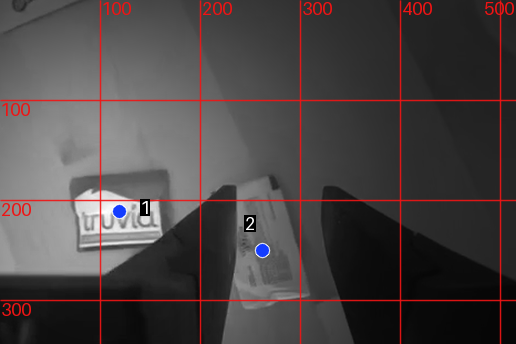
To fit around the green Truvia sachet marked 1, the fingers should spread 5.3 centimetres.
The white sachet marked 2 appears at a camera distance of 18.0 centimetres.
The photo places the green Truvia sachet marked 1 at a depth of 18.7 centimetres.
